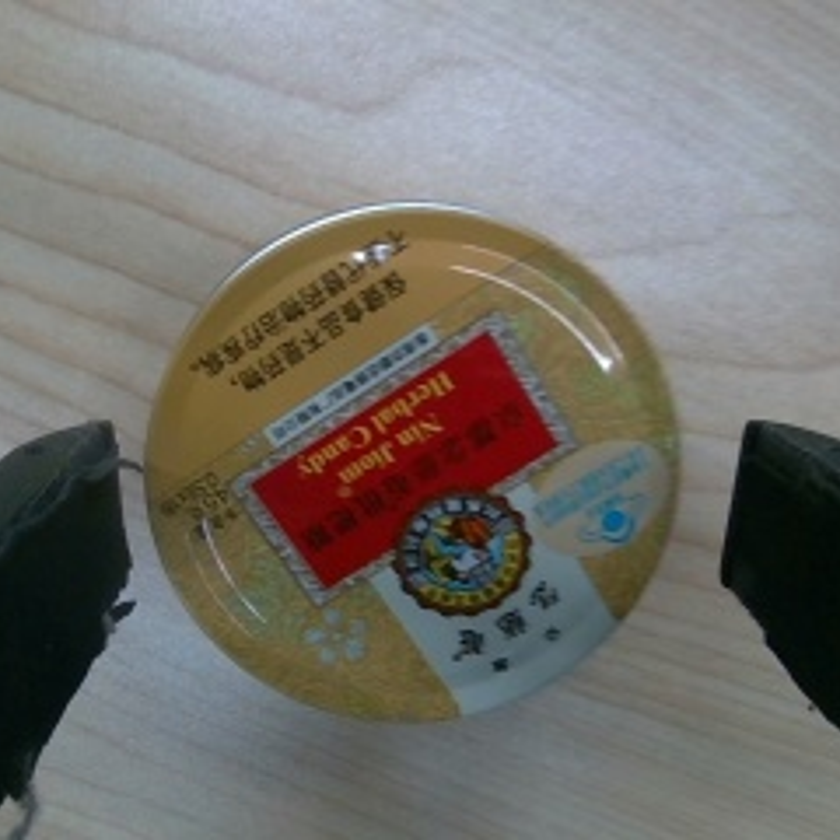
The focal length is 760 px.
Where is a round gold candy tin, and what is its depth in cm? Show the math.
Position in the image: (411, 435)
Edge pixels: (413, 208), (413, 719)
Span in pixels = 719 - 208 = 511 px
Physical span: about 6.8 cm
Depth = focal length * physical span / span in pixels = 760 * 6.8 / 511 = 10.1 cm
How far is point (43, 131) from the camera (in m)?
0.109
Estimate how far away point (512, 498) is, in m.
0.098
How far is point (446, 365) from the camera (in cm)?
9.4
